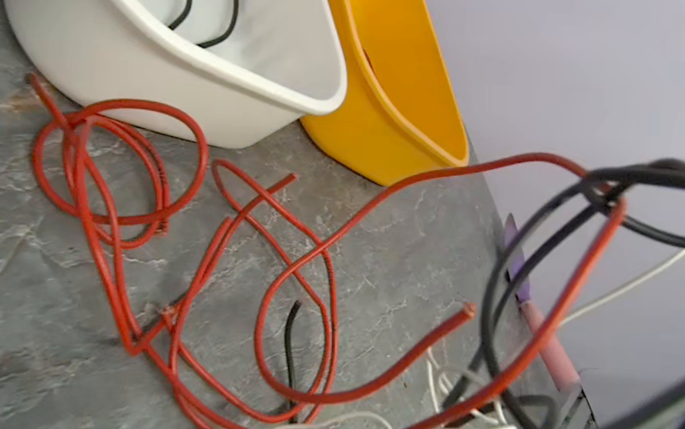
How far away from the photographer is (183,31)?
0.953ft

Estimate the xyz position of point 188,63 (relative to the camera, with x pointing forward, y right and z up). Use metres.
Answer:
(0.190, -0.057, 0.051)

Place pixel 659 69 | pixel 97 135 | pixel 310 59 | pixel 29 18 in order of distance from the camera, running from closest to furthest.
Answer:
1. pixel 29 18
2. pixel 97 135
3. pixel 310 59
4. pixel 659 69

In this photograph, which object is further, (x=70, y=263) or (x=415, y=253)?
(x=415, y=253)

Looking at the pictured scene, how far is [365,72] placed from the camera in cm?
31.7

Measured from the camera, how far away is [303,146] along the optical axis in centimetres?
35.6

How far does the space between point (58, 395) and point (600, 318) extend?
27.51 inches

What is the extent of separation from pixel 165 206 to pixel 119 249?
0.04 meters

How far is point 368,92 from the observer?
324 millimetres

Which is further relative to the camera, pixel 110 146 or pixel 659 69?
pixel 659 69

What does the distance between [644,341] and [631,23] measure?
37.3 centimetres

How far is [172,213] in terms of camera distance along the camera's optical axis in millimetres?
220

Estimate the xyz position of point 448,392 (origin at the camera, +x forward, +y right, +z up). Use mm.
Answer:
(395, 79, -126)

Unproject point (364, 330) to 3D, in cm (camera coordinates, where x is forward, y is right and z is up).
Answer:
(33.2, 1.3, -7.0)

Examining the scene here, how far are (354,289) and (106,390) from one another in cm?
18.7

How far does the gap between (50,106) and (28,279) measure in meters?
0.07

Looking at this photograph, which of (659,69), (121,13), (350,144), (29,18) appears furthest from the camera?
(659,69)

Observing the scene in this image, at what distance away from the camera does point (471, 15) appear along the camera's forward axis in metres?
0.80

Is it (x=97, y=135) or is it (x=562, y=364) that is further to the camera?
(x=562, y=364)

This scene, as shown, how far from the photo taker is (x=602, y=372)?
27.89 inches

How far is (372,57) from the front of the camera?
51.1 centimetres

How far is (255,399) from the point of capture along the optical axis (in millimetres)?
234
